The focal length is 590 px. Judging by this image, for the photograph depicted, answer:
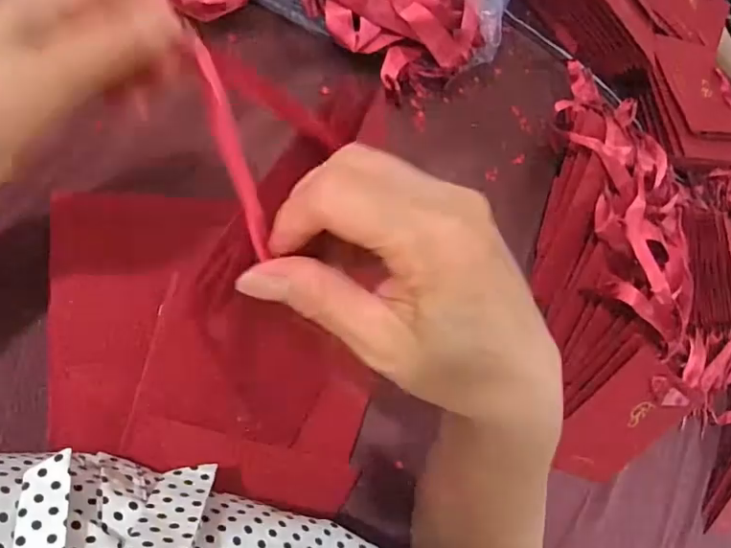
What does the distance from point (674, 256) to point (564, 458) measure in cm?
20.7

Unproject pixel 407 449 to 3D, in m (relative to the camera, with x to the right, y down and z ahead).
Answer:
(0.031, 0.116, 0.385)

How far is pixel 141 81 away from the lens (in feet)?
0.647

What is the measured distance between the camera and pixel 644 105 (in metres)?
0.686

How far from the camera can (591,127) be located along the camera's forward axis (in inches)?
19.35

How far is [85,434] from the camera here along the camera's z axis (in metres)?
0.259

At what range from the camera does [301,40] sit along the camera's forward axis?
40.2 centimetres

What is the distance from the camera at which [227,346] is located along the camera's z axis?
11.69 inches

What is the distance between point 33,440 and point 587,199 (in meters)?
0.441

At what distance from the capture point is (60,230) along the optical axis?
0.892 ft

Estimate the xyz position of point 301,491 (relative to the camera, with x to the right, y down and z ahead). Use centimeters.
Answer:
(-3.3, 12.2, 31.4)

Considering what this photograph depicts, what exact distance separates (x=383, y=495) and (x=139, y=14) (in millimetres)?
322

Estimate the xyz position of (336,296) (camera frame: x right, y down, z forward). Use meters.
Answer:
(-0.010, 0.008, 0.202)

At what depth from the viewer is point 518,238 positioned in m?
0.495

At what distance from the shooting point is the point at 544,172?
0.541 metres
